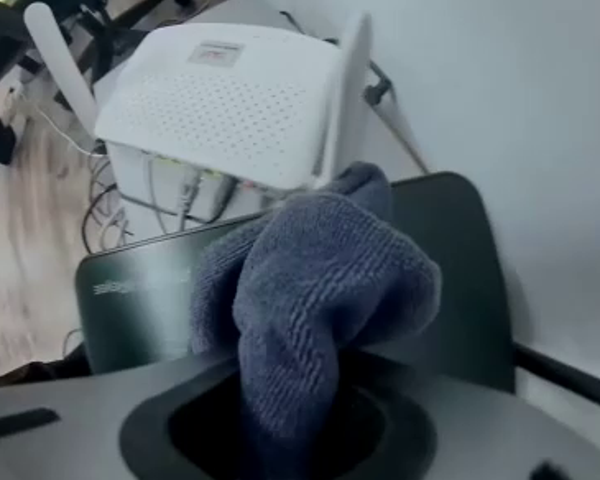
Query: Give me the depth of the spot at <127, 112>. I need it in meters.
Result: 0.147 m
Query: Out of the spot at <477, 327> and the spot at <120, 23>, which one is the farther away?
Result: the spot at <120, 23>
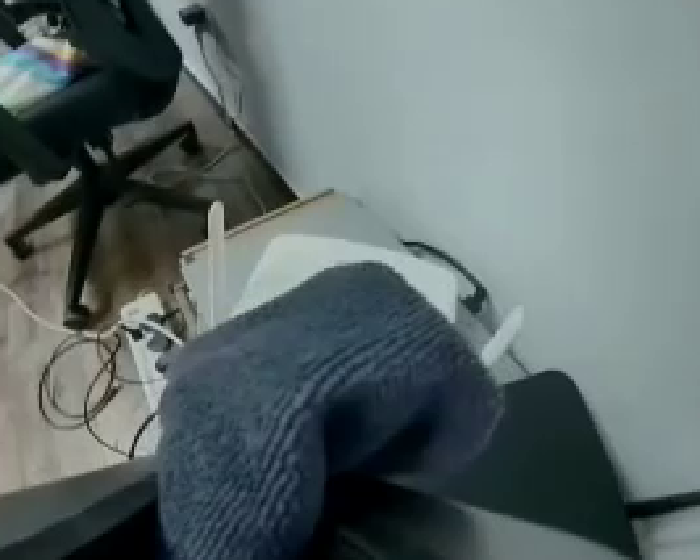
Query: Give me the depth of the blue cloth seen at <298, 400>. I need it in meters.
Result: 0.063 m
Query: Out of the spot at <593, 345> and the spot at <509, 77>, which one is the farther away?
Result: the spot at <593, 345>
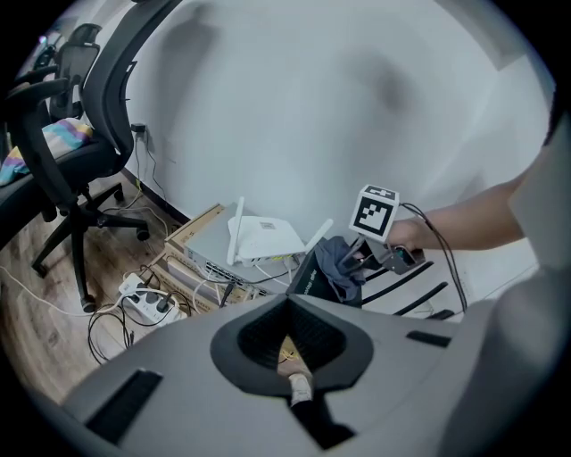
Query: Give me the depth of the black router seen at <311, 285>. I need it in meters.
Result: 0.247 m
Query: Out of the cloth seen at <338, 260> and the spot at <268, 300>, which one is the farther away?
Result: the cloth seen at <338, 260>
